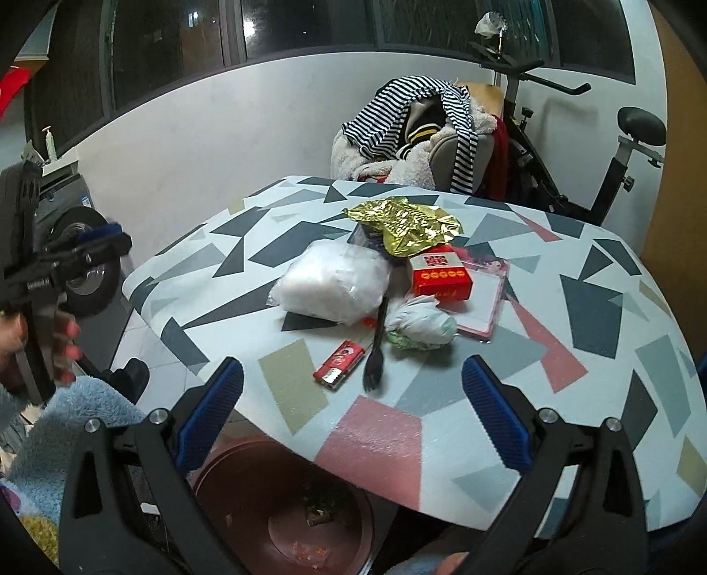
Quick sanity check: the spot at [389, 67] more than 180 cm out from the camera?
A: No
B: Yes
A
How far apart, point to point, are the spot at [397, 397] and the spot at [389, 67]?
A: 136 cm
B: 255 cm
A
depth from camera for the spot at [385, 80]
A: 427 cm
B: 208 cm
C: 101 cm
C
